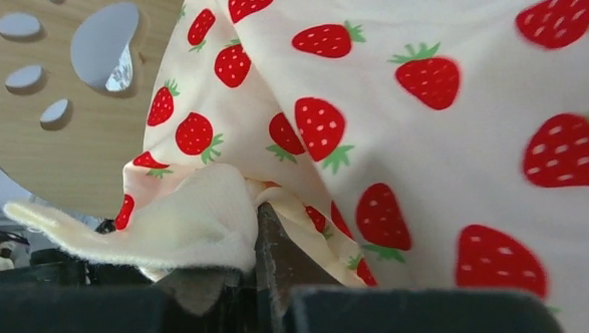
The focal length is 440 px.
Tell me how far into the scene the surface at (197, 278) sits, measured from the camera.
approx. 8.0 centimetres

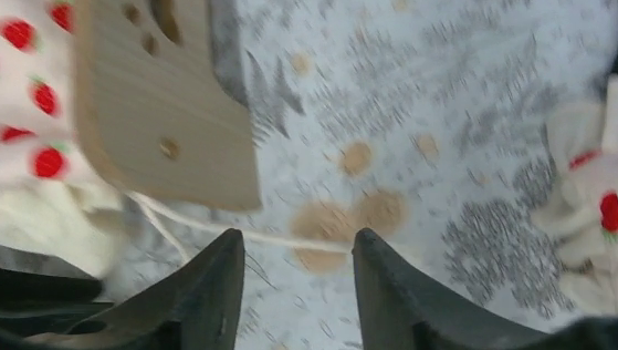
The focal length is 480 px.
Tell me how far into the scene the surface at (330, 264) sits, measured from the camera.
approx. 30.5 centimetres

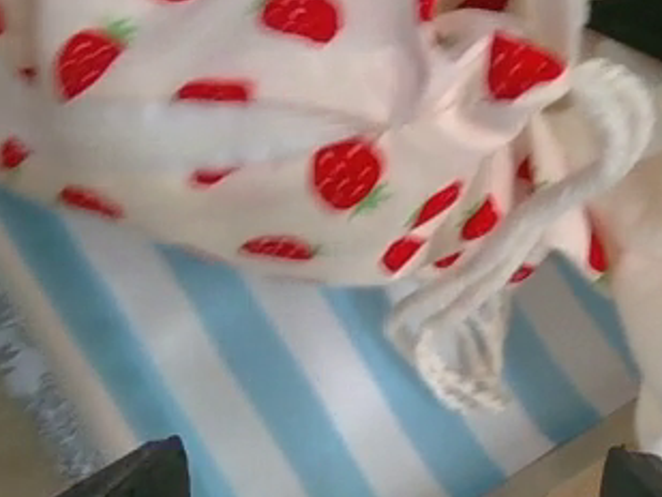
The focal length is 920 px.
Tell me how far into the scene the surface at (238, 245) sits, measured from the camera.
approx. 21.4 centimetres

